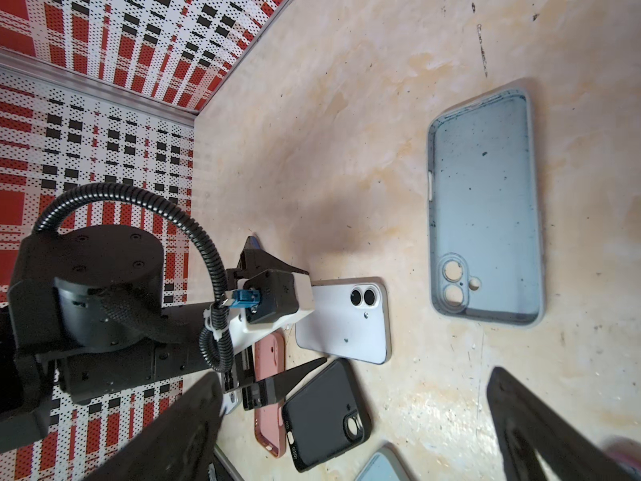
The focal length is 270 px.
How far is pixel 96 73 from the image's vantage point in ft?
2.249

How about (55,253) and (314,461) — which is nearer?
(55,253)

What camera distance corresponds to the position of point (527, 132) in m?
0.162

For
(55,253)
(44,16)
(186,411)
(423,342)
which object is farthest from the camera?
(44,16)

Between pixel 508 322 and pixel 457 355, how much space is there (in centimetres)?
4.7

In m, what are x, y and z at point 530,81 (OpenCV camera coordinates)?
(0.140, -0.100, 0.163)

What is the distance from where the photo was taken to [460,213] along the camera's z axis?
197mm

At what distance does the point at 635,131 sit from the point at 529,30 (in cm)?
9.3

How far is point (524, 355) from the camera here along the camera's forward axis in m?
0.161

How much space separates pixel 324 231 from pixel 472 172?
0.177 meters

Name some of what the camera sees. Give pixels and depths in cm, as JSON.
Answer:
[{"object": "blue case", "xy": [486, 204], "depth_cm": 18.2}]

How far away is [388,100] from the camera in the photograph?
258 mm

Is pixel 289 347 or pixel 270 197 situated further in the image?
pixel 270 197

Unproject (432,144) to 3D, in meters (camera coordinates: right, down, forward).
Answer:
(0.095, -0.076, 0.217)

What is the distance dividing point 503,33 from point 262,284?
0.794ft

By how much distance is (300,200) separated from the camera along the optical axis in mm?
368

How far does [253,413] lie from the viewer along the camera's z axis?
44.4cm

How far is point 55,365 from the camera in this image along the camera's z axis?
199mm
